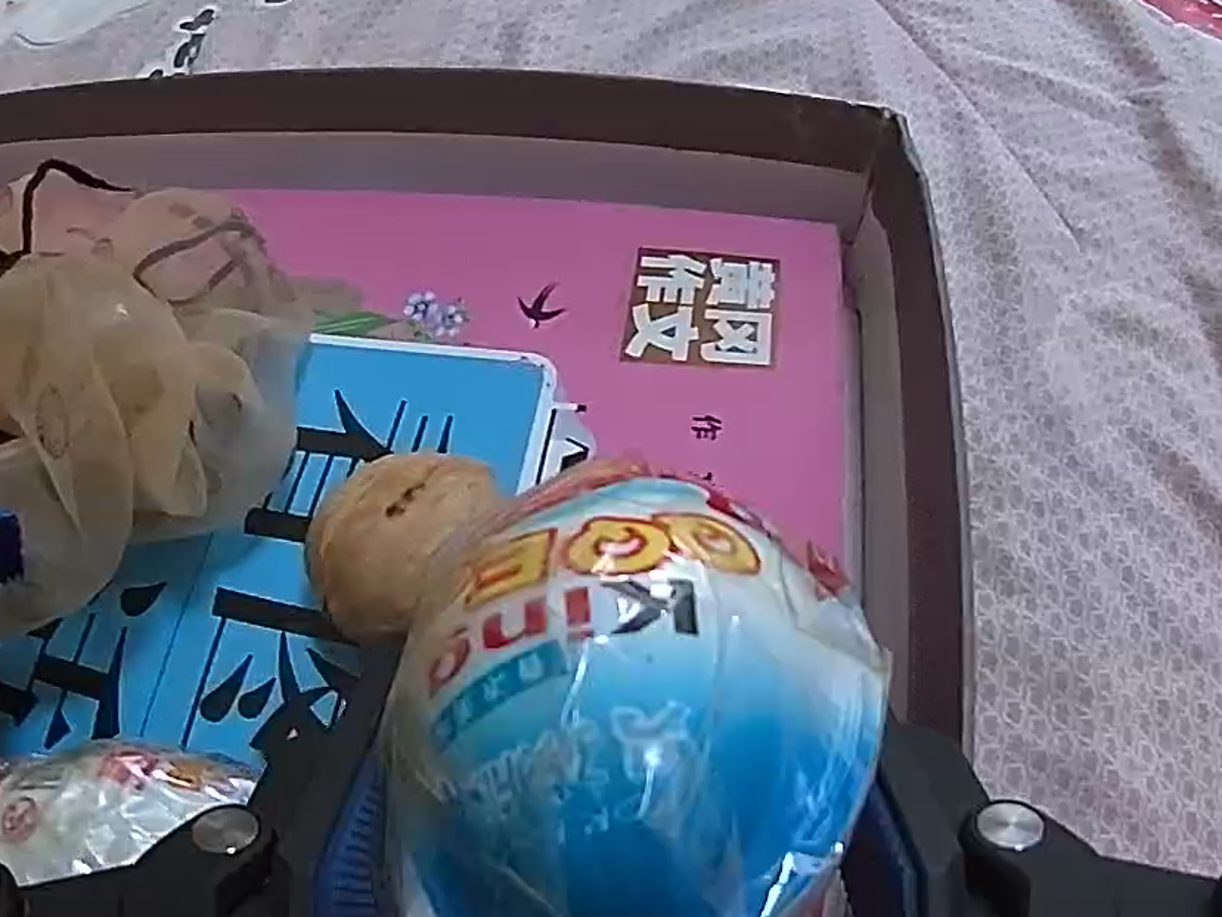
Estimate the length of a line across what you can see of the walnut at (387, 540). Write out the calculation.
Real span ≈ 3.3 cm
Edges: (325, 611), (461, 456)
Span in the image = √((461 − 325)² + (611 − 456)²) = 206 px
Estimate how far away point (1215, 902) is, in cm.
6.5
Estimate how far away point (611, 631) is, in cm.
7.3
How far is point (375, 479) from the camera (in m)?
0.138
